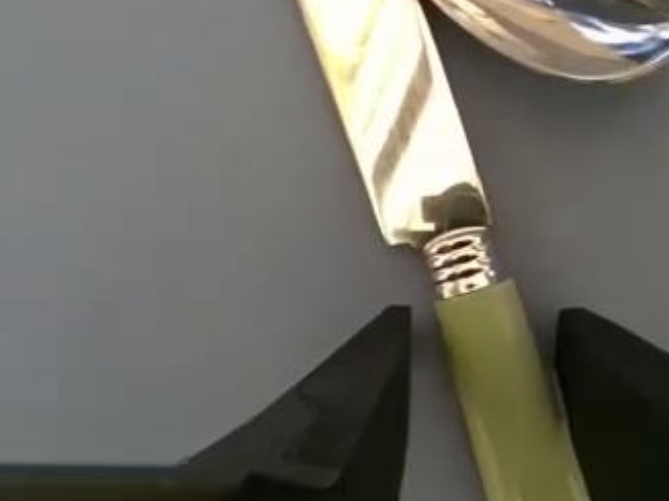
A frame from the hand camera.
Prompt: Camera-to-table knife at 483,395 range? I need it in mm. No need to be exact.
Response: 92

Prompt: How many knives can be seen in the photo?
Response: One knife

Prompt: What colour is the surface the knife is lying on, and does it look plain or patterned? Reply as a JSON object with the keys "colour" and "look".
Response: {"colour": "grey", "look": "plain"}

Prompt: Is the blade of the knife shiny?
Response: Yes, it is

